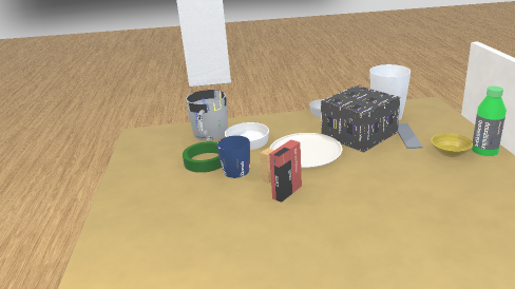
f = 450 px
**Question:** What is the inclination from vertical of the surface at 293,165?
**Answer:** 0 degrees

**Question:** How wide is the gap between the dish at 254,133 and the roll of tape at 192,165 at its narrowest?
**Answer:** 0.9 in

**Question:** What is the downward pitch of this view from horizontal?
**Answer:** 27 degrees

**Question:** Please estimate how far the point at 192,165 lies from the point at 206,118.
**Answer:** 5.7 in

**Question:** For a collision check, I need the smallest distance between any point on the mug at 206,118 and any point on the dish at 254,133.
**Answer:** 0.5 in

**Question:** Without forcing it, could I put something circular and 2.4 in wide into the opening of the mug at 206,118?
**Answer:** yes

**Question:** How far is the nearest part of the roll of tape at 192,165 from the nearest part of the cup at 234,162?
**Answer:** 0.3 in

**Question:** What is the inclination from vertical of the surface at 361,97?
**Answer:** 90 degrees

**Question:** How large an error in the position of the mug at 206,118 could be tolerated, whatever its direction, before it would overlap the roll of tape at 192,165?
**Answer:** 0.6 in

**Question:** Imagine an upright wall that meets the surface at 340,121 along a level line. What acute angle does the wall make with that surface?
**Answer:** 0 degrees

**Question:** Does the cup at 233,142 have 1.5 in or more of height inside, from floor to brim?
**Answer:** yes

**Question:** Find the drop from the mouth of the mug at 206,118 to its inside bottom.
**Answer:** 3.4 in

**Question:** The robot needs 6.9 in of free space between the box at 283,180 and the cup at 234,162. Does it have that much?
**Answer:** no

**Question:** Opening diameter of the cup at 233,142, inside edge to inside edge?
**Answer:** 2.5 in

